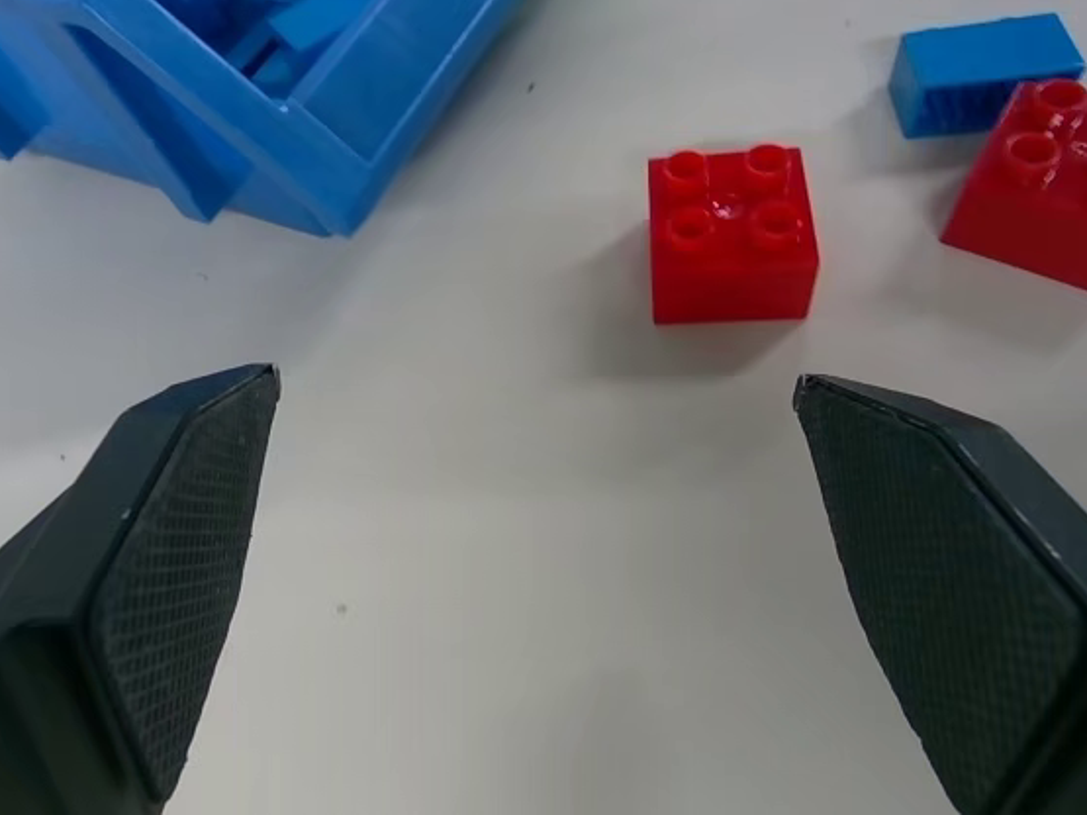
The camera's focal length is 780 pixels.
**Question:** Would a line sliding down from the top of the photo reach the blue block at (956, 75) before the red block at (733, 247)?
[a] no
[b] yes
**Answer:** b

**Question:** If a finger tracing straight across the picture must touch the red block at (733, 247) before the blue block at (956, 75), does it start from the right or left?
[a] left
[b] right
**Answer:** a

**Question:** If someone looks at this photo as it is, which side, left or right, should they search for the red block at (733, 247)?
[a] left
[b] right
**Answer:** b

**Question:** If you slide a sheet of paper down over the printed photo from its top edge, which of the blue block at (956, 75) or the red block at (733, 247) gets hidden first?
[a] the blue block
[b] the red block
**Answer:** a

